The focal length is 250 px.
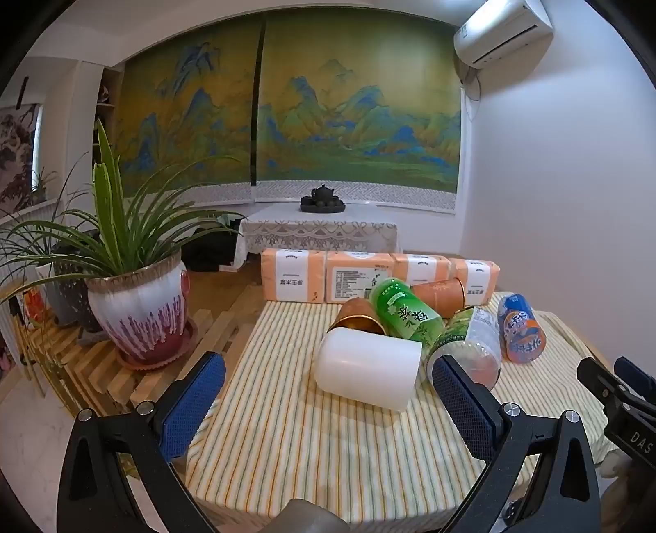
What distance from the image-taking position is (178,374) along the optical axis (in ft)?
0.963

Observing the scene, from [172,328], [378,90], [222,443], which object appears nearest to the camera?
[222,443]

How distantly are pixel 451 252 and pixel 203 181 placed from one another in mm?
2044

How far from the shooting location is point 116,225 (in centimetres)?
23.5

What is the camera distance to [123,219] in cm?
24.2

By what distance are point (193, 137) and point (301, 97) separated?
0.889m

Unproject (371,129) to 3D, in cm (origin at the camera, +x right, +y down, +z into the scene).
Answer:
(29.8, -104.9, 152.8)

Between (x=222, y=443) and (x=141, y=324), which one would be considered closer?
(x=222, y=443)

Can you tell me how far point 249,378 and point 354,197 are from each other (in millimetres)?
1650

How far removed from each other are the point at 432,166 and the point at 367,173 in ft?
1.613

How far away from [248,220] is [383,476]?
3.759ft

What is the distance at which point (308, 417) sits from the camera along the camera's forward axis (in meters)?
0.232

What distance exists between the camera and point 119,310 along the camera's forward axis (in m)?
0.222

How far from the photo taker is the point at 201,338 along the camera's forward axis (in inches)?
14.79

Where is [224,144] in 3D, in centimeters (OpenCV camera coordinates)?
(-78.3, -100.8, 157.4)

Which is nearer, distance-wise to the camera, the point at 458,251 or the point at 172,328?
the point at 172,328

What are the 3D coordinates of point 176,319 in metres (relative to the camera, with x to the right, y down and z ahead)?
(-0.209, 0.055, 0.298)

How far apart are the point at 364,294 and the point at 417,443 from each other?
28.0 centimetres

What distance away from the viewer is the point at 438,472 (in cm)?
16.5

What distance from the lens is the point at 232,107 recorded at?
1.451 meters

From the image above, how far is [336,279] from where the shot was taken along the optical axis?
0.436 metres

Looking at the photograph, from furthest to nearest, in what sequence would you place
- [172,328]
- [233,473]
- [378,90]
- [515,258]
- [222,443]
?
[378,90], [515,258], [172,328], [222,443], [233,473]

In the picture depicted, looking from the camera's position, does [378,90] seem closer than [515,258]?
No
